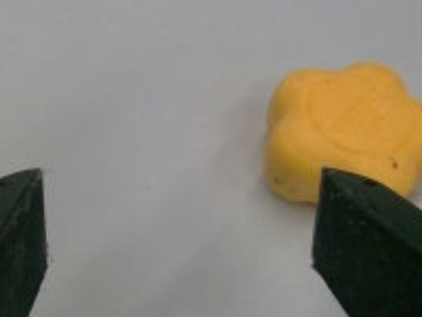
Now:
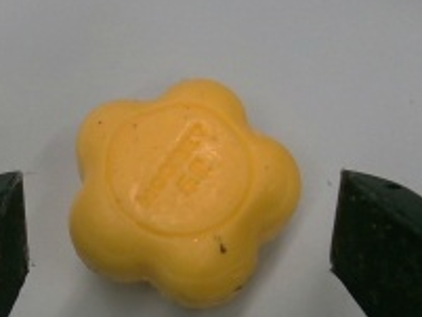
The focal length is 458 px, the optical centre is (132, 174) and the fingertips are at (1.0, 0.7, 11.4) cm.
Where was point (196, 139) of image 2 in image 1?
[373, 97]
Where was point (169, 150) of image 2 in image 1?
[353, 100]
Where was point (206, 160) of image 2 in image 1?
[381, 110]
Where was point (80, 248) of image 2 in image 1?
[279, 159]
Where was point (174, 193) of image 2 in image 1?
[357, 127]
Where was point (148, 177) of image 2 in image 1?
[338, 114]
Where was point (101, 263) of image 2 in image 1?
[295, 170]
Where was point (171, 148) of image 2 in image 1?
[354, 99]
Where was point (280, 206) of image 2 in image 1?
out of view
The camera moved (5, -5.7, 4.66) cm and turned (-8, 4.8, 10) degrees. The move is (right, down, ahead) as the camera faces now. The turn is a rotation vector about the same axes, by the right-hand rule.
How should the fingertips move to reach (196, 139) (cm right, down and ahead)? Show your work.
In image 1: (373, 97)
Lens distortion: small
Without the rotation = (373, 97) rotated by (8, -4.8, -10) degrees = (312, -4)
Disparity in y = -4 - 139 = -143 px
Pixels from centre = -4 - 174 = -178 px
Depth = (focal length · move down - pixels from centre · move ahead) / disparity = (458 · (-5.7) - (-178) · 4.66) / (-143) = (-2610.6 - (-829.48)) / (-143) = -1781.12 / (-143) = 12.5 cm
Right of the camera = (x - centre x) · depth / focal length = (196 - 132) · 12.5 / 458 = 1.7 cm
Down from the camera = (y - centre y) · depth / focal length = (139 - 174) · 12.5 / 458 = -1.0 cm
From the fingertips = (right, down, depth) - fingertips = (1.7, -1.0, 12.5) - (1.0, 0.7, 11.4) = (0.7, -1.7, 1.1) cm
Between the fingers? no
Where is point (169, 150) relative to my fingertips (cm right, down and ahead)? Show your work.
In image 1: (353, 100)
Lens distortion: small
Without the rotation = (353, 100) rotated by (8, -4.8, -10) degrees = (293, 2)
Disparity in y = 2 - 150 = -148 px
Pixels from centre = 2 - 174 = -172 px
Depth = (focal length · move down - pixels from centre · move ahead) / disparity = (458 · (-5.7) - (-172) · 4.66) / (-148) = (-2610.6 - (-801.52)) / (-148) = -1809.08 / (-148) = 12.2 cm
Right of the camera = (x - centre x) · depth / focal length = (169 - 132) · 12.2 / 458 = 1.0 cm
Down from the camera = (y - centre y) · depth / focal length = (150 - 174) · 12.2 / 458 = -0.6 cm
From the fingertips = (right, down, depth) - fingertips = (1.0, -0.6, 12.2) - (1.0, 0.7, 11.4) = (0.0, -1.3, 0.8) cm
Between the fingers? maybe
